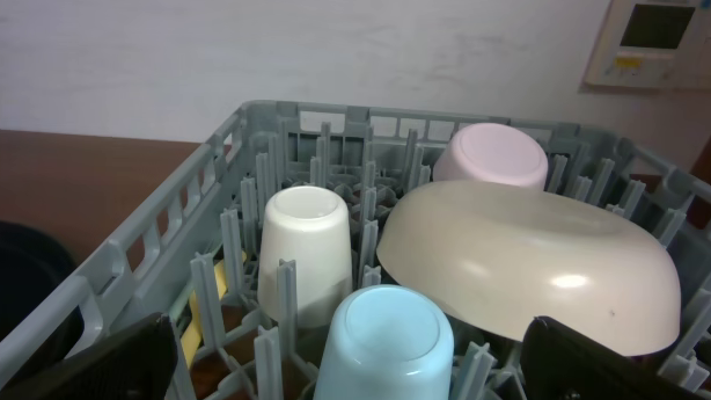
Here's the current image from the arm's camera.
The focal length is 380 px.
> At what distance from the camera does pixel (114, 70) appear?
57.3 cm.
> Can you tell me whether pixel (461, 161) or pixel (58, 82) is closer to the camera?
The nearer one is pixel (461, 161).
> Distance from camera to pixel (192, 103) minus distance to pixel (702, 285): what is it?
About 26.0 cm.
